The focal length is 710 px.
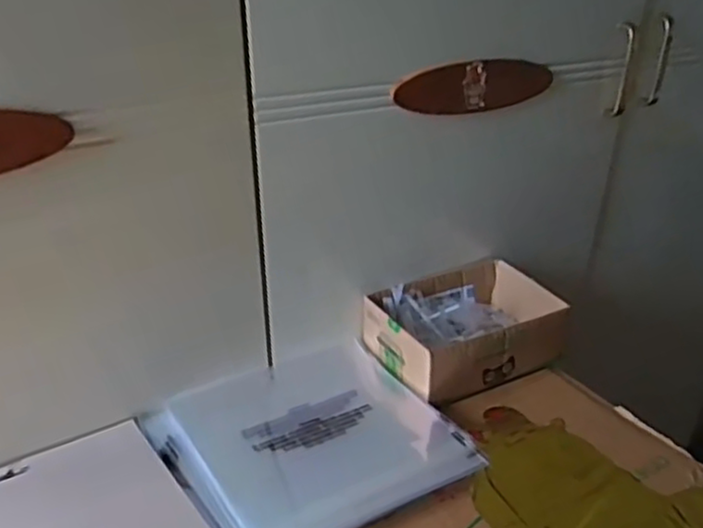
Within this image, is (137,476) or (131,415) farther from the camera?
(131,415)

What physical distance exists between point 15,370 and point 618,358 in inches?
46.09

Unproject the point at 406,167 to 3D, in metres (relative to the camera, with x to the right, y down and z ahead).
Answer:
(0.071, -0.117, 0.885)

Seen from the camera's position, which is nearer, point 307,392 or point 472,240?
point 307,392

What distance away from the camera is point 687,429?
1581 mm

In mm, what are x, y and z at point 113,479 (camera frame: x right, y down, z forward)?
(-188, 176, 599)

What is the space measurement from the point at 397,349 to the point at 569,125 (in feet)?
1.160

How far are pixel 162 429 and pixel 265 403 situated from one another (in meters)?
0.107

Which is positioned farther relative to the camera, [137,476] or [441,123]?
[441,123]

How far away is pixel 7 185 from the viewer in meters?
0.673

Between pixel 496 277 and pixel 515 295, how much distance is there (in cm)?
3.3

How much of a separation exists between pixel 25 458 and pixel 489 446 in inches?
15.65

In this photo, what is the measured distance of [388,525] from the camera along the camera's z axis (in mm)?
565

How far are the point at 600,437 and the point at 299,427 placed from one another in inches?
11.71

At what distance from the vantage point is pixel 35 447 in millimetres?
669

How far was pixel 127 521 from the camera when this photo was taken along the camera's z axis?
1.845 feet

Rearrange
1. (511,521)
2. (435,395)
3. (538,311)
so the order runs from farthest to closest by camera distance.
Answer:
1. (538,311)
2. (435,395)
3. (511,521)

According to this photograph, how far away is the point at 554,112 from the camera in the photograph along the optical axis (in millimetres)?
834

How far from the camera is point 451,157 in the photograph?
0.882m

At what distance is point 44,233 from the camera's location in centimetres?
68.8

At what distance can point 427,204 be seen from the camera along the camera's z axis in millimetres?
898

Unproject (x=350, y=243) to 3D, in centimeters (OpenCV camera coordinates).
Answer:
(0.3, -2.1, 77.4)

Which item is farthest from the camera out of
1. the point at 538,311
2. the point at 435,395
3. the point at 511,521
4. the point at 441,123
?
the point at 441,123
